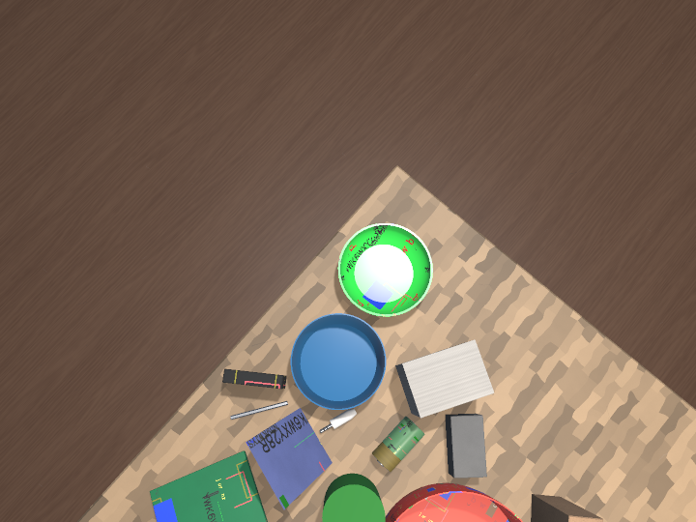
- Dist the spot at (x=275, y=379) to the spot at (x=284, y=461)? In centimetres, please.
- 8 centimetres.
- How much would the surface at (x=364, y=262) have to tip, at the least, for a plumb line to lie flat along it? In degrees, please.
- 90 deg.
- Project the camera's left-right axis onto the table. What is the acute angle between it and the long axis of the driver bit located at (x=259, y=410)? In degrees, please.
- 15 deg.
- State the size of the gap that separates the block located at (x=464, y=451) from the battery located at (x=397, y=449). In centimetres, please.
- 2 centimetres.
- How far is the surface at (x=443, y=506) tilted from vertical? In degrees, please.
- 90 deg.
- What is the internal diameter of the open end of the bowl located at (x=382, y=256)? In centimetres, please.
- 9 centimetres.
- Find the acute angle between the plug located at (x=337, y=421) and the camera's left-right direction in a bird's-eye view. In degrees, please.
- 30 deg.
